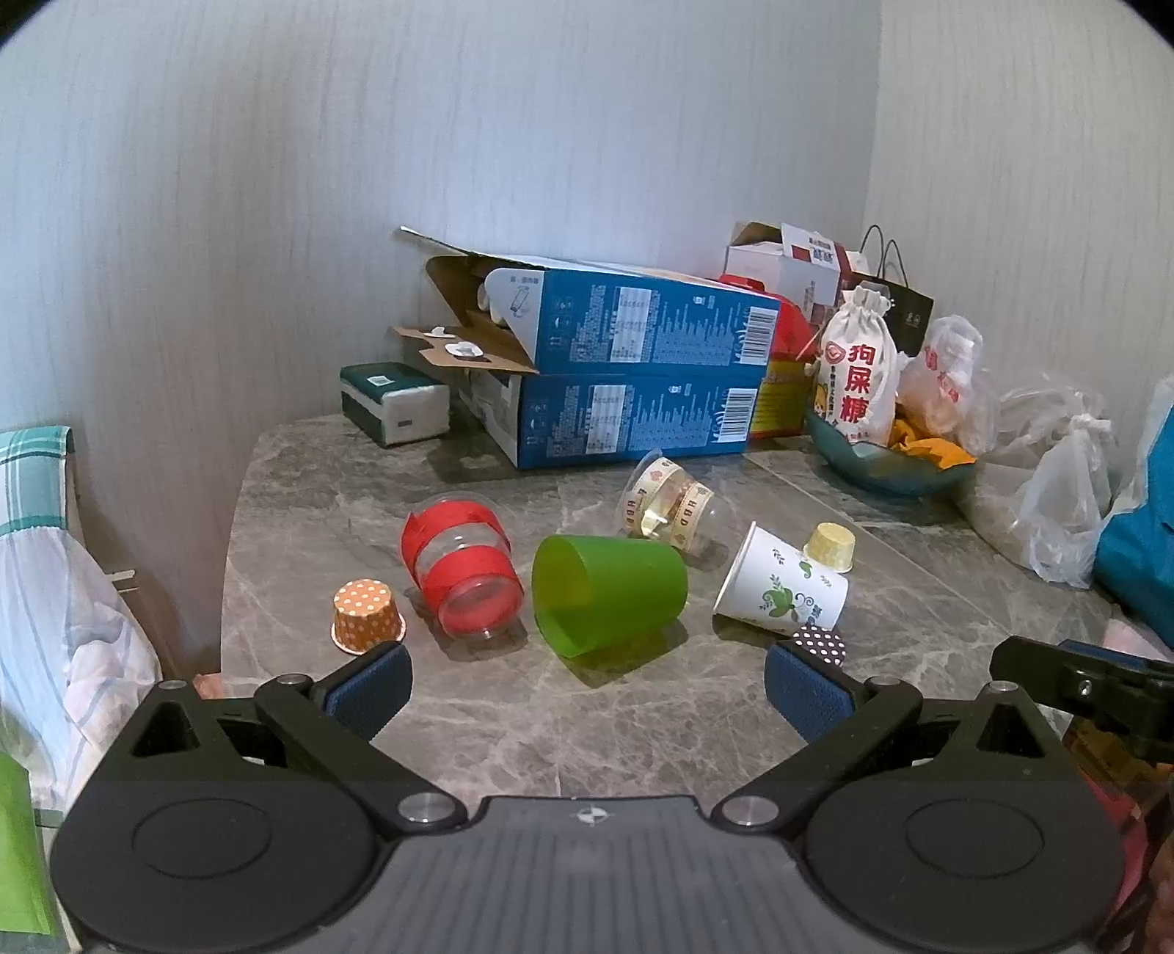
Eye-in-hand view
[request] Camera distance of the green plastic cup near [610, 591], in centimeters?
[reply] That's 29.4 centimeters.
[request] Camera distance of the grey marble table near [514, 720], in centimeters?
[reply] That's 27.4 centimeters.
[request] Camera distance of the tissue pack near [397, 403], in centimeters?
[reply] That's 53.9 centimeters.
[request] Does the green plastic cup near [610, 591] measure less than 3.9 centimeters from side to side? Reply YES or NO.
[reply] NO
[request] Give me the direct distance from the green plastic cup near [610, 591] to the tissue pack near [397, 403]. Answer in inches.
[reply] Close to 14.2 inches.
